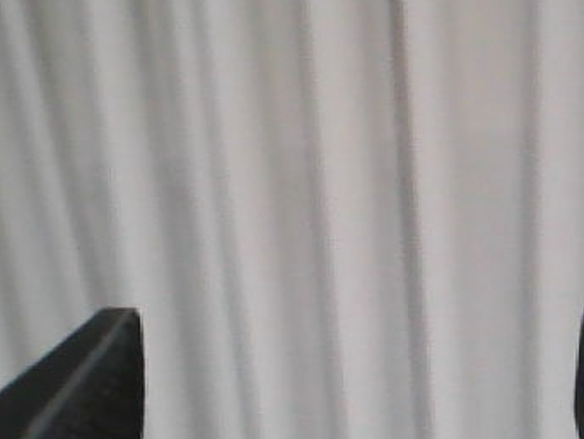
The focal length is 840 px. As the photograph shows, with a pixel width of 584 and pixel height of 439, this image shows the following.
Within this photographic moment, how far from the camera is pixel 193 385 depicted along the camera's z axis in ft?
3.660

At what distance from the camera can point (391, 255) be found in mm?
1034

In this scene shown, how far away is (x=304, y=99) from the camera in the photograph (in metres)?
0.979

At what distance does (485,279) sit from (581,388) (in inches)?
36.67

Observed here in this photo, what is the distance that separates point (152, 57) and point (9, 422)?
892 millimetres

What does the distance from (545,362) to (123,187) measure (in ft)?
1.791

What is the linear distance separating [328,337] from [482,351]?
19.3 cm

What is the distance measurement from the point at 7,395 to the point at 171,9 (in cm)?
86.9

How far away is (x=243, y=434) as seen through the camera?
1104mm

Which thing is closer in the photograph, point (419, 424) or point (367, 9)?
point (367, 9)

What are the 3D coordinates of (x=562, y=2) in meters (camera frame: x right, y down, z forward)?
(0.289, -0.232, 0.874)

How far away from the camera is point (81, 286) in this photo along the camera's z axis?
1034mm

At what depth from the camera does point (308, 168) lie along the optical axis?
3.343 feet

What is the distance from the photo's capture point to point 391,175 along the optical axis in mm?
993

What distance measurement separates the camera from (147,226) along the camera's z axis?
101.7cm

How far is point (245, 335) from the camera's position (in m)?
1.054

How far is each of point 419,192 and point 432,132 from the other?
71mm

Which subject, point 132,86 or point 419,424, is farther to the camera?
point 419,424

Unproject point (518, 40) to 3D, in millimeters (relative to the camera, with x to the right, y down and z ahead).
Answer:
(261, -207, 950)

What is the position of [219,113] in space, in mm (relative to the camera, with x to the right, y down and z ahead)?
(-79, -117, 935)
